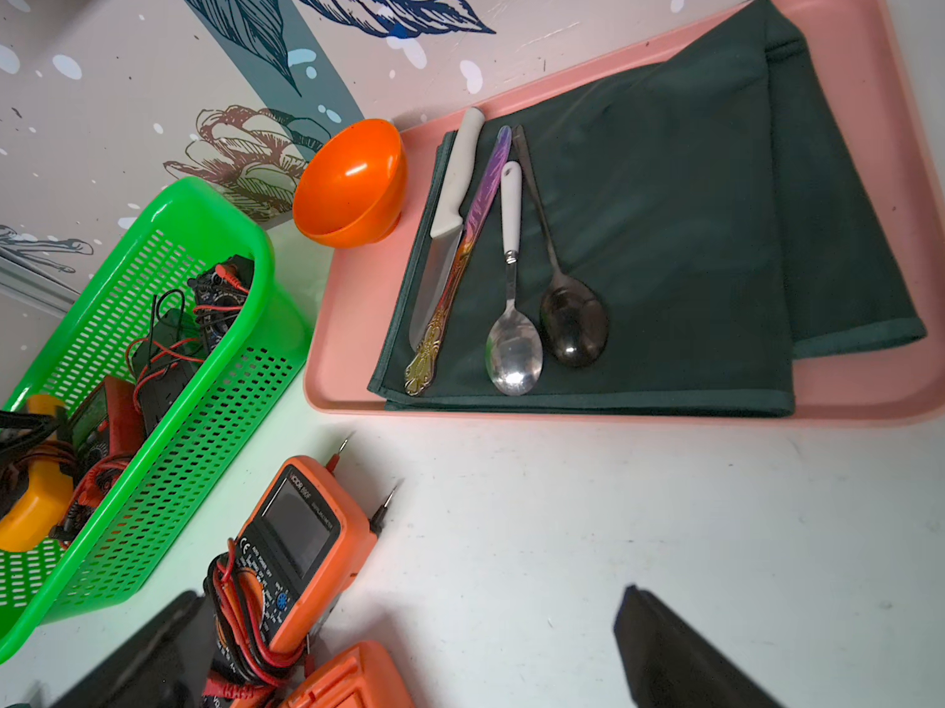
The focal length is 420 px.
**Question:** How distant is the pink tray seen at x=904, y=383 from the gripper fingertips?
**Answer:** 242 millimetres

